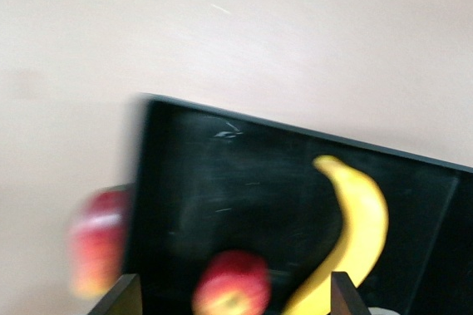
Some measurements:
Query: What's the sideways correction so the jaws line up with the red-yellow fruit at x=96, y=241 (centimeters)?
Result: Left 14.6cm.
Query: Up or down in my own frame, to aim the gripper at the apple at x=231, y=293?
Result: Down.
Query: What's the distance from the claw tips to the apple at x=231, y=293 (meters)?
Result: ~0.157m.
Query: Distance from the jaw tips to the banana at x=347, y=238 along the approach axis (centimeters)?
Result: ~16.9cm.
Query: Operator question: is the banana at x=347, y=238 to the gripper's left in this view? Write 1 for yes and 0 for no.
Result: 0
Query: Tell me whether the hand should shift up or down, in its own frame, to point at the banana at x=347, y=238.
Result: Down.
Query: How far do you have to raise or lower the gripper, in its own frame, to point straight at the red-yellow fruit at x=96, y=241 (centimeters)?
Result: Down 3.1cm.
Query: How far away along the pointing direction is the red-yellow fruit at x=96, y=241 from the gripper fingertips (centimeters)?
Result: ~14.4cm.
